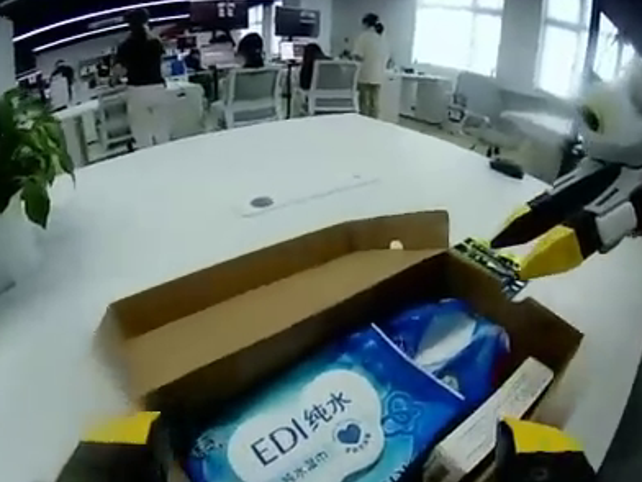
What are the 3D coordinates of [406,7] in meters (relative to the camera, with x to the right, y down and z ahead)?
(1.294, -3.691, 4.393)

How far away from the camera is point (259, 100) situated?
8.491 ft

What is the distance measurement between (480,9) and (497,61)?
2.715 ft

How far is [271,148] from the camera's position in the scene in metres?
0.868

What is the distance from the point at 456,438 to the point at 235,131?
1.042m

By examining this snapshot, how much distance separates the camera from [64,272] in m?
0.412

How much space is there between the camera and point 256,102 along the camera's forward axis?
8.439 ft

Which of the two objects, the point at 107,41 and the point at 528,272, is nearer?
the point at 528,272

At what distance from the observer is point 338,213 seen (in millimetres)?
560

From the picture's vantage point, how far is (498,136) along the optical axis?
2.539 m

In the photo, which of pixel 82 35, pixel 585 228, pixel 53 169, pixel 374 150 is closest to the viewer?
pixel 585 228

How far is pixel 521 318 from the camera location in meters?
0.255

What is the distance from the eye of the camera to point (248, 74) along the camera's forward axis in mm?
2364

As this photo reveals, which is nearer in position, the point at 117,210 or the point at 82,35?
the point at 117,210

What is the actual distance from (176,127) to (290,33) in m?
1.601

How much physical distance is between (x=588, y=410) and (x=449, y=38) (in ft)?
17.036

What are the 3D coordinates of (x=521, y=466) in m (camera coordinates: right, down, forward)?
(0.054, 0.060, 0.067)
